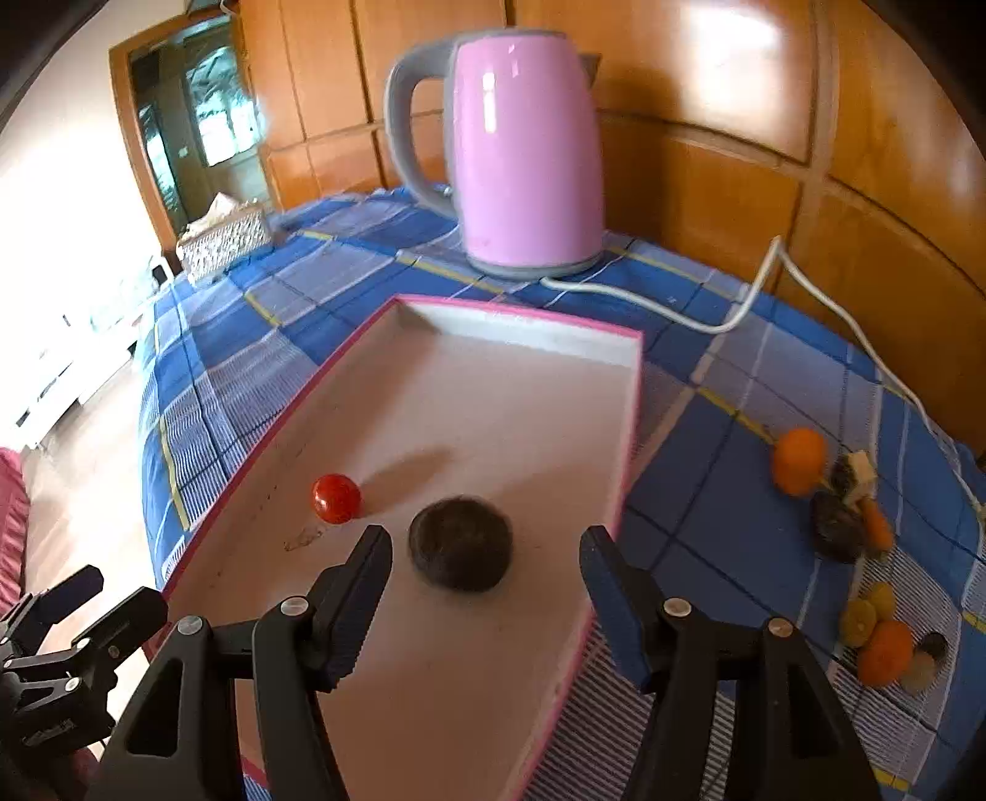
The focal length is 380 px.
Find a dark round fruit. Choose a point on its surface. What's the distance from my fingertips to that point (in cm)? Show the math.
Where the fingertips would meet: at (487, 534), depth ≈ 12.9 cm
Dark round fruit: at (461, 551), depth ≈ 14.7 cm
Forward = object depth − fingertip depth = 14.7 − 12.9 = 1.8 cm
Right of the fingertips ≈ -1.0 cm
Down from the fingertips ≈ 1.2 cm
Straight-line distance = √(forward² + right² + down²) = √(1.8² + (-1.0)² + 1.2²) = 2.4 cm
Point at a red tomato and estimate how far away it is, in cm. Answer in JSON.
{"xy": [337, 498], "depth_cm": 17.2}
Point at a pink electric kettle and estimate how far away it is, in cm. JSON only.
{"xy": [527, 153], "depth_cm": 24.5}
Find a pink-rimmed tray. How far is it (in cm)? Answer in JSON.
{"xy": [542, 327], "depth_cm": 24.7}
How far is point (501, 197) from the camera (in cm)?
28.0
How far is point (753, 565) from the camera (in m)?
0.15
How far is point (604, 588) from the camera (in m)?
0.09
